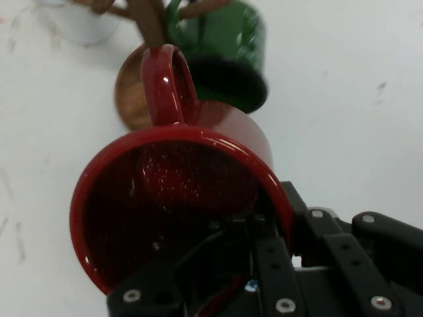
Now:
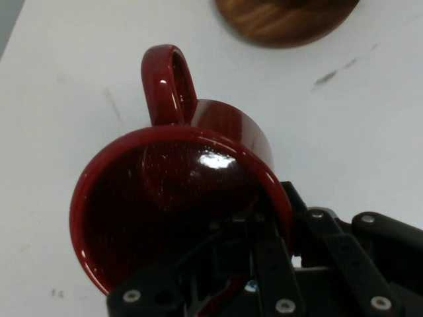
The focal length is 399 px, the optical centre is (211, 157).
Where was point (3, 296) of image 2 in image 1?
out of view
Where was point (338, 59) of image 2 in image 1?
hidden
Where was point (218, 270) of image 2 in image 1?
moved
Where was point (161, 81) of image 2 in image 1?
moved
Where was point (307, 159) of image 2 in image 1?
hidden
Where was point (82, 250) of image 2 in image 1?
moved
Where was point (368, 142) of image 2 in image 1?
hidden
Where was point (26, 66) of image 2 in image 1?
out of view
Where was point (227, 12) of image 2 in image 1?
[126, 112]
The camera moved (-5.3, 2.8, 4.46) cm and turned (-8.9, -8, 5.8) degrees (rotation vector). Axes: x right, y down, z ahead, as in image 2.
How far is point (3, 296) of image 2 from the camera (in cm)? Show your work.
Match in image 1: out of view, so can't triangulate
Depth ~ 41.9 cm
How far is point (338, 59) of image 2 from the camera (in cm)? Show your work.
Match in image 1: hidden, so can't triangulate
Depth ~ 36.3 cm
